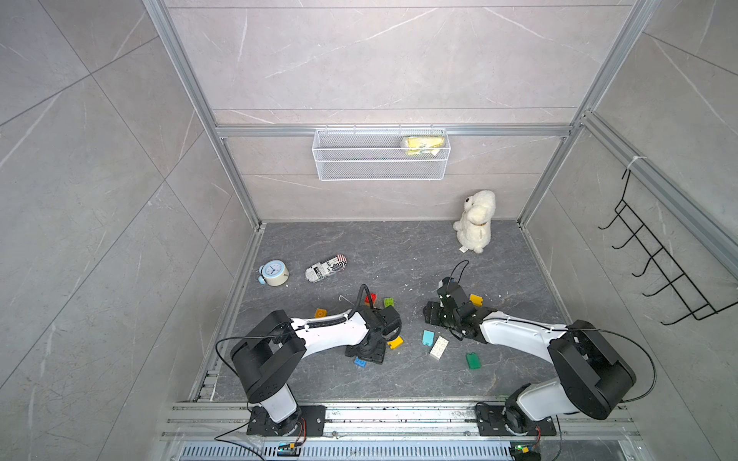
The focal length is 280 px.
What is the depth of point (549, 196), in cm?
110.3
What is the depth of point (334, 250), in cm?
113.3
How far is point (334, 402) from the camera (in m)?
0.792
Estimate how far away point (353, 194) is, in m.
1.168
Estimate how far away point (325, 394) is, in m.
0.797
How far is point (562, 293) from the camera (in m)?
1.049
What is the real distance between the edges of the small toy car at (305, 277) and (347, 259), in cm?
16.5
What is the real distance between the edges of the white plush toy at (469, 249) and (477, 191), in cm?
22.6
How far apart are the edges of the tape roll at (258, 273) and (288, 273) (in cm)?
10.3
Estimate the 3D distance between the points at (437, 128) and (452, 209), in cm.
40.1
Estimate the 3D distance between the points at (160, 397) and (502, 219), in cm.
133.8
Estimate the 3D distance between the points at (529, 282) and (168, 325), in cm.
116.6
